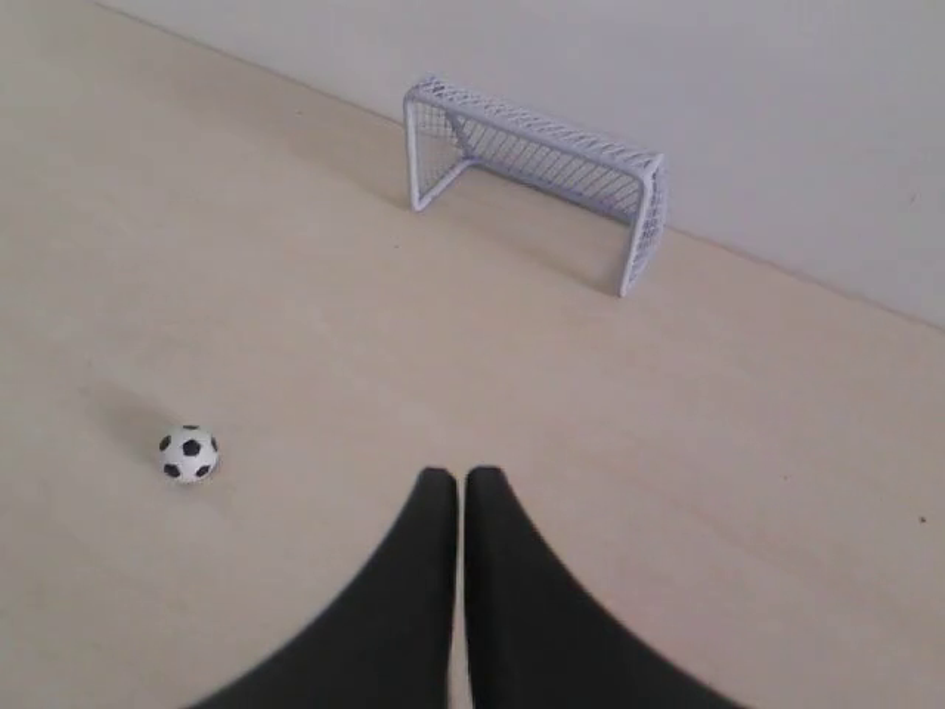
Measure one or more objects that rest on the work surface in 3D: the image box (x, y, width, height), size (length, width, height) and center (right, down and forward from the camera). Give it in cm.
- black and white ball: [159, 425, 60, 59], [3.1, 2.8, 3.4], [-17.5, 6.6, 46.1] cm

